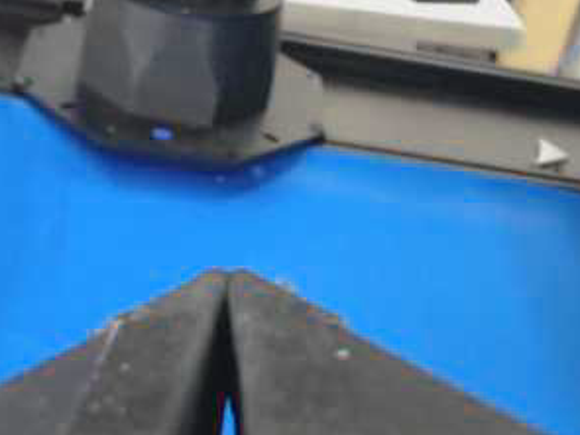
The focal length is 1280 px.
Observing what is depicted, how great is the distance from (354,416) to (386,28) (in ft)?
3.561

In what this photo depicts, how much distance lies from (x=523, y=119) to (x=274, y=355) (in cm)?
82.5

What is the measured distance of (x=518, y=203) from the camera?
81.7cm

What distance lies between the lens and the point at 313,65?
0.939m

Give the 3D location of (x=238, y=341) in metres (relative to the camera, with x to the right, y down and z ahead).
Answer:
(-0.005, 0.012, 0.124)

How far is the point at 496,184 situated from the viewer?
83.5 cm

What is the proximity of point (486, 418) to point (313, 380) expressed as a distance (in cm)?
1.6

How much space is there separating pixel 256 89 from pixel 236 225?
0.112 m

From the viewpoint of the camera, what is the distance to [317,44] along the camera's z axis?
36.98 inches

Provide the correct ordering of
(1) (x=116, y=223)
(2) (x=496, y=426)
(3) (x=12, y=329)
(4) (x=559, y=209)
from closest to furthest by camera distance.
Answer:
(2) (x=496, y=426) < (3) (x=12, y=329) < (1) (x=116, y=223) < (4) (x=559, y=209)

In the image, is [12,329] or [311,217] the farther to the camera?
[311,217]

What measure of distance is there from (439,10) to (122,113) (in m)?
0.487

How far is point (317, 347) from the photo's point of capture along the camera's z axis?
119mm

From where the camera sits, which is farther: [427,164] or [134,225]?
[427,164]

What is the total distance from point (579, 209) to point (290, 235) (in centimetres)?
20.7

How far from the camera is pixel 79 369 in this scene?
4.41 inches

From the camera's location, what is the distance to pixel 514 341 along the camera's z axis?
0.687 metres

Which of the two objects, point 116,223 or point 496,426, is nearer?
point 496,426

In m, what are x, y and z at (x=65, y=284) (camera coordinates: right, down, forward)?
(-0.115, 0.034, 0.654)

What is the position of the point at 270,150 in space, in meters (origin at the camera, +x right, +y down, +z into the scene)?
(-0.012, -0.041, 0.785)

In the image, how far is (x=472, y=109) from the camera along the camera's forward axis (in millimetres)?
919

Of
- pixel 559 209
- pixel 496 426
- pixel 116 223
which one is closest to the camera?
pixel 496 426

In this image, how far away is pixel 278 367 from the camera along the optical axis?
11.3cm
